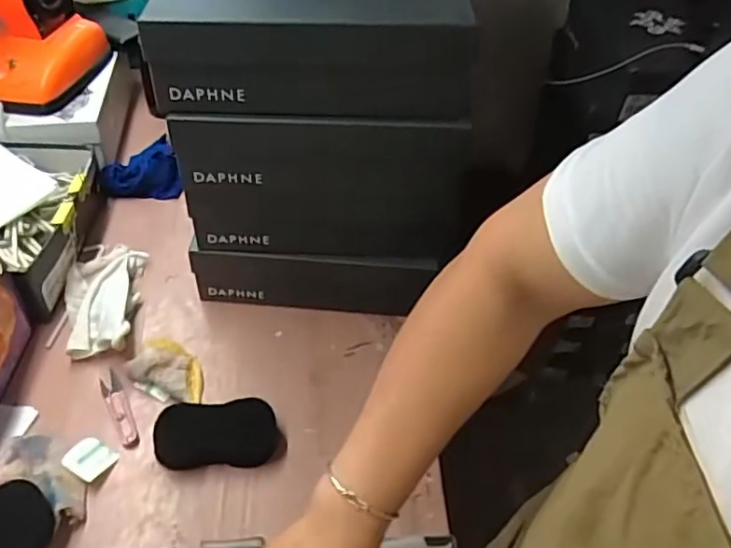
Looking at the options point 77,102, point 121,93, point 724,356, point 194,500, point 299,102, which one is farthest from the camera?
point 121,93

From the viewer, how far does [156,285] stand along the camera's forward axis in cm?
79.8

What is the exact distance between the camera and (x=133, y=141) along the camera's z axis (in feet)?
3.770

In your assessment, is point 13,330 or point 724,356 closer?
point 724,356

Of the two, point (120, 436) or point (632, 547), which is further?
point (120, 436)

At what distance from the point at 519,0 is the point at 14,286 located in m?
1.026

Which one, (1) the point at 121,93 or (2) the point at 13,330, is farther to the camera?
(1) the point at 121,93

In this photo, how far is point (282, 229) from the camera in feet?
2.255

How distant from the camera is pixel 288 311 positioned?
783mm

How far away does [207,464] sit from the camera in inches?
25.37

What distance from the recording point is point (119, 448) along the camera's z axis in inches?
25.35

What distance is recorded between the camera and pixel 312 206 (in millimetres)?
663

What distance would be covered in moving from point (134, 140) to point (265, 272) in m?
0.587

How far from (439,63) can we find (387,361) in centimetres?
27.6

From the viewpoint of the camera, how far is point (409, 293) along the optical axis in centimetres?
75.5

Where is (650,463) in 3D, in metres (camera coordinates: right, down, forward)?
(0.113, 0.075, 0.270)

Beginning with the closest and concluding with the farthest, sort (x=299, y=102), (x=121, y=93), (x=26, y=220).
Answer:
(x=299, y=102), (x=26, y=220), (x=121, y=93)

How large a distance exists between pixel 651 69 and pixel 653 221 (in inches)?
29.38

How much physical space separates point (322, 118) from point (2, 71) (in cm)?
55.9

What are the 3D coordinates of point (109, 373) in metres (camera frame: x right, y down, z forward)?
(-0.303, 0.117, 0.699)

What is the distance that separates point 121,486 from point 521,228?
0.486 meters

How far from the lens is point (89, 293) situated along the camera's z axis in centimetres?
72.9

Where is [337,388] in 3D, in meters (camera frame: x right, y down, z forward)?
(-0.036, 0.130, 0.715)
